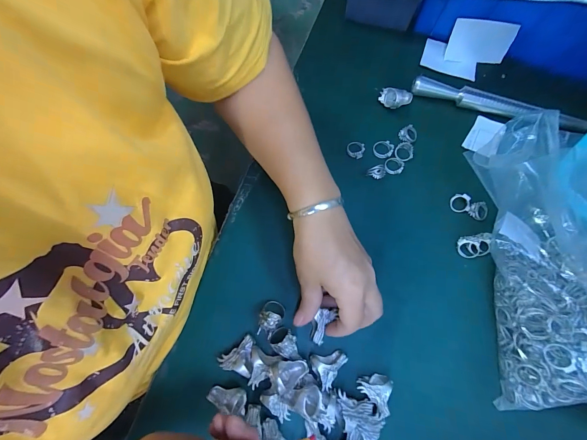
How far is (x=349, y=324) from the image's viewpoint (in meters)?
0.25

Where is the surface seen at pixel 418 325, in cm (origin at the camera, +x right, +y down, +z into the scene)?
(13.6, 11.5, 31.0)

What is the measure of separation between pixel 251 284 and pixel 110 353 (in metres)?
0.15

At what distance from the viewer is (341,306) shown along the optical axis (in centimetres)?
24.7

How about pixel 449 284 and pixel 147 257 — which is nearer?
pixel 147 257

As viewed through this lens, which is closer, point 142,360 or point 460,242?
point 142,360

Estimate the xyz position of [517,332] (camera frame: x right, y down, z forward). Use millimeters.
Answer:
(217, 110, 277)

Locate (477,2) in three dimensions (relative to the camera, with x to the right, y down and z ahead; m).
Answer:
(0.216, -0.256, 0.334)

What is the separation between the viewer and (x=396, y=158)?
348 millimetres

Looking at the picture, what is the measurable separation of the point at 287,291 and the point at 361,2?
378 millimetres

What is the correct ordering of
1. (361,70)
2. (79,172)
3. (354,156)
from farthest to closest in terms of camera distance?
(361,70) → (354,156) → (79,172)

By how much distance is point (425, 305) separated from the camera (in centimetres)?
31.3

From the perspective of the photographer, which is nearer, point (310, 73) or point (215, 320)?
point (215, 320)

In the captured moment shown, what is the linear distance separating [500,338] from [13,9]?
0.41 meters

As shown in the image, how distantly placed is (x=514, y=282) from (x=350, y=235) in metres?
0.18

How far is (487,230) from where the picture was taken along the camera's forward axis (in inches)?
12.87

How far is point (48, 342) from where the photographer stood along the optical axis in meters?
0.15

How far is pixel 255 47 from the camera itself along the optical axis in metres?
0.22

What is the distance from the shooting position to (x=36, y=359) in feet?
0.50

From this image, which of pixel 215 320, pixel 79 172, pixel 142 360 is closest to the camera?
pixel 79 172

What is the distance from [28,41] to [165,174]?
8.7 cm

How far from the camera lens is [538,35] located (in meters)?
0.34

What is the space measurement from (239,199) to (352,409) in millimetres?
247
